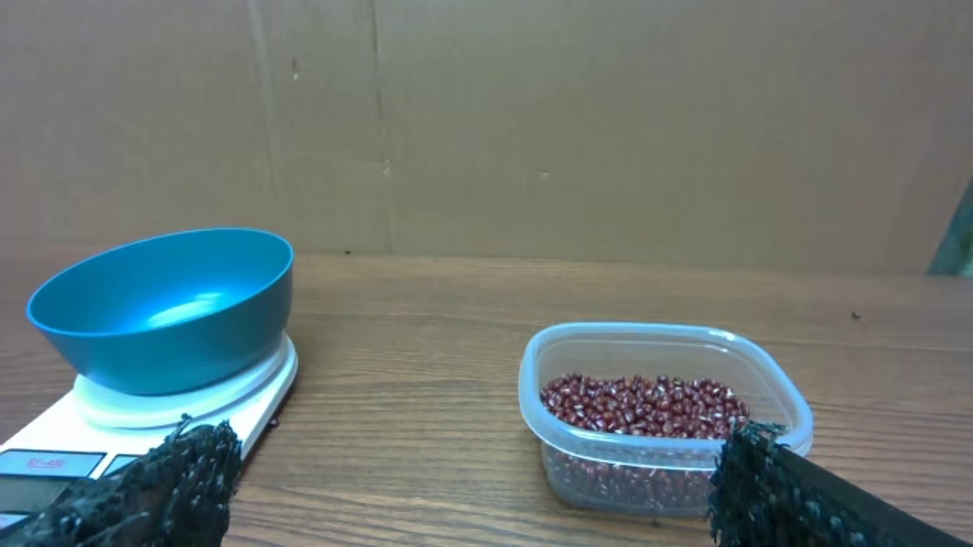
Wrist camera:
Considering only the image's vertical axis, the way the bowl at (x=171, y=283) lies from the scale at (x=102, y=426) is up.
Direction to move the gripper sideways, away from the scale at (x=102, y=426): right.
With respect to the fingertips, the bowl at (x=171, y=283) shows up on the left side of the frame.
